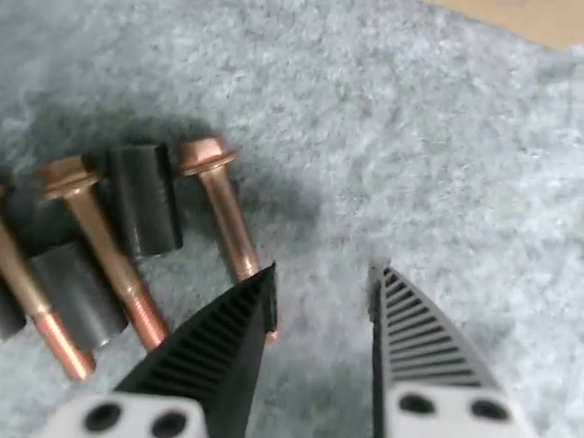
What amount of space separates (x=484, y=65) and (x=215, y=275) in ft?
0.385

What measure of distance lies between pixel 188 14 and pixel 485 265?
0.135 meters

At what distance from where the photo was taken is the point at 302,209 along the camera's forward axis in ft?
0.461

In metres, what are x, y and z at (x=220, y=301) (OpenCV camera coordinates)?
(-0.020, 0.023, 0.113)

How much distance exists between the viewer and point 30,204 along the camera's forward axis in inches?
5.01

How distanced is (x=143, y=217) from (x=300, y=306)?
0.062 metres

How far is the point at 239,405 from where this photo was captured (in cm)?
9.7

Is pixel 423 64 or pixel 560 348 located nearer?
pixel 423 64

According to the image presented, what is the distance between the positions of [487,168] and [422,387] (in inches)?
3.86

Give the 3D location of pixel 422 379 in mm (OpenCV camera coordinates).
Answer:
(26, 32, 82)

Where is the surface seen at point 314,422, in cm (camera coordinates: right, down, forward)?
(0.8, 7.7, 15.5)

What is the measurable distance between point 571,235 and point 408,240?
0.067 meters

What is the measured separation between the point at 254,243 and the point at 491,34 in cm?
10.8

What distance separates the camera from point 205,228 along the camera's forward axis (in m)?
0.137

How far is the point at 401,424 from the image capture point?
70mm

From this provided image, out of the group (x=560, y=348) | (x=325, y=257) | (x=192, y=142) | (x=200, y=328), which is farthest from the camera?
(x=560, y=348)

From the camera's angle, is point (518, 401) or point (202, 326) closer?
point (202, 326)

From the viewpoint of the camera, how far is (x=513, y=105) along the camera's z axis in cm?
14.6

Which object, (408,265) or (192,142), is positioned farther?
(408,265)

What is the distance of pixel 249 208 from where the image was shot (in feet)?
0.453

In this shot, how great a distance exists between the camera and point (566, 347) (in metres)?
0.167

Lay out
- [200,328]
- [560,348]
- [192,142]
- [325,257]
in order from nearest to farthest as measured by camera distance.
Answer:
[200,328] → [192,142] → [325,257] → [560,348]

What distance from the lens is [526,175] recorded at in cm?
15.1
